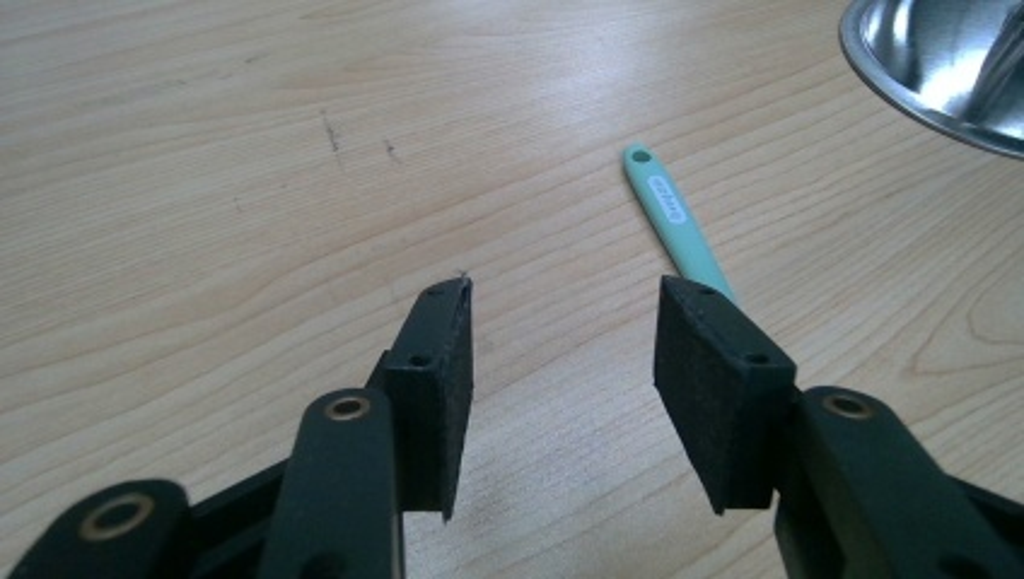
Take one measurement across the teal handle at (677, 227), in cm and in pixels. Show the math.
True size: about 1.5 cm
Endpoints: (659, 238), (695, 218)
Size in the image = sqrt((695 - 659)^2 + (238 - 218)^2) = 41 px
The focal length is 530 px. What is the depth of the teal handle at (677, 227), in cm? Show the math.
Depth = focal length * true size / size in the image = 530 * 1.5 / 41 = 19.4 cm
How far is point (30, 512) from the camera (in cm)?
14.5
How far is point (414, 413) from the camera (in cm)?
7.3
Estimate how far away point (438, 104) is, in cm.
23.7
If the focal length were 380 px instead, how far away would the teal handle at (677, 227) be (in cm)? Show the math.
Depth = focal length * true size / size in the image = 380 * 1.5 / 41 = 13.9 cm
